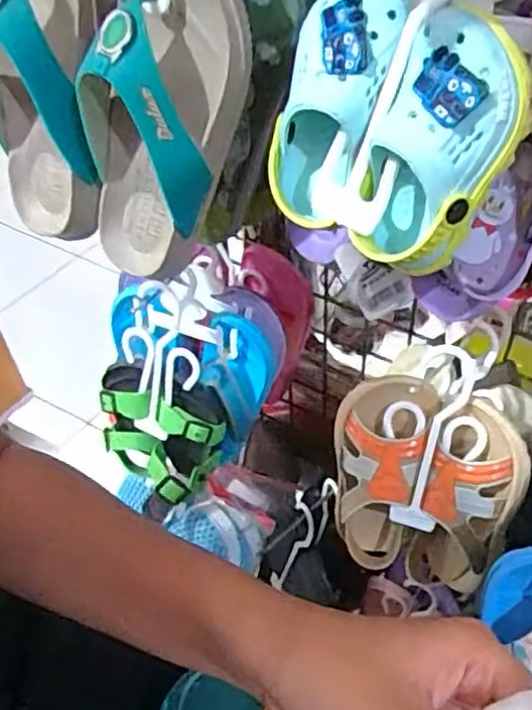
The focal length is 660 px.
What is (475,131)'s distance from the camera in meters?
0.305

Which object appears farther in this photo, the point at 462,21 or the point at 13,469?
the point at 13,469

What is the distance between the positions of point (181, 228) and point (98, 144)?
74 millimetres

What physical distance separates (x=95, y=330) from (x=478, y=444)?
1351 millimetres

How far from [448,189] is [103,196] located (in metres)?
0.254

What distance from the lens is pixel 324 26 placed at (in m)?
0.333

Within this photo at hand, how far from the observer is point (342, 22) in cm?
32.9

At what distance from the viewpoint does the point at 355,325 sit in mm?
719

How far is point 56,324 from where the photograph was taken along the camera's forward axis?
68.45 inches

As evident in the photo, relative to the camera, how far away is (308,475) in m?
0.885

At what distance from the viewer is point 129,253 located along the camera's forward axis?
0.486m

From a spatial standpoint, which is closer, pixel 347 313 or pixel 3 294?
pixel 347 313

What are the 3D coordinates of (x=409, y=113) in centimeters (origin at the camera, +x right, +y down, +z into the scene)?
(6.8, -11.3, 31.5)

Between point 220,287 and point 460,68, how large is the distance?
1.309 feet

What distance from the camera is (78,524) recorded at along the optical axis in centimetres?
31.1

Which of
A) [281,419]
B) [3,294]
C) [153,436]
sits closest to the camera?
[153,436]

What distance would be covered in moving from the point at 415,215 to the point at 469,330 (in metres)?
0.204

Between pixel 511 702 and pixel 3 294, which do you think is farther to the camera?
pixel 3 294

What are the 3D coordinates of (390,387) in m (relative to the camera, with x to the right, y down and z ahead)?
(0.107, 0.028, 0.554)

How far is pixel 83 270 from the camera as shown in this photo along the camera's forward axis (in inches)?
68.17

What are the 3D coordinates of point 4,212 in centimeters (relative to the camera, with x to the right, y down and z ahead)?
(-65.1, -35.2, 179.1)

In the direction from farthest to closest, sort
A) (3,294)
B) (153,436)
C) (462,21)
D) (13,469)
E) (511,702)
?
1. (3,294)
2. (153,436)
3. (13,469)
4. (462,21)
5. (511,702)

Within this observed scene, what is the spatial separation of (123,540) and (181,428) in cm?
34.7
